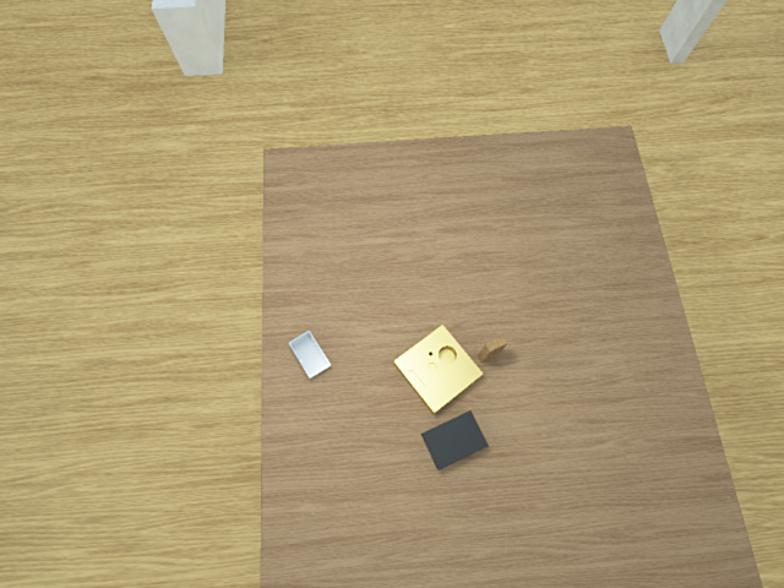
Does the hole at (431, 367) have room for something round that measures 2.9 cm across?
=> no
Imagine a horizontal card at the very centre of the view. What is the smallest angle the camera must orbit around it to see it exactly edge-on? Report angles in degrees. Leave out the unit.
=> 70
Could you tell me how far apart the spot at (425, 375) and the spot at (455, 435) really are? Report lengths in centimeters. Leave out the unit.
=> 10.9
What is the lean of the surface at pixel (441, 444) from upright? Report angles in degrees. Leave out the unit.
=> 90
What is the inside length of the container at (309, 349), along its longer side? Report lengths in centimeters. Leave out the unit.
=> 7.0
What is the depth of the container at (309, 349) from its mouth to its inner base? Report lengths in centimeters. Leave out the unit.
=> 2.3
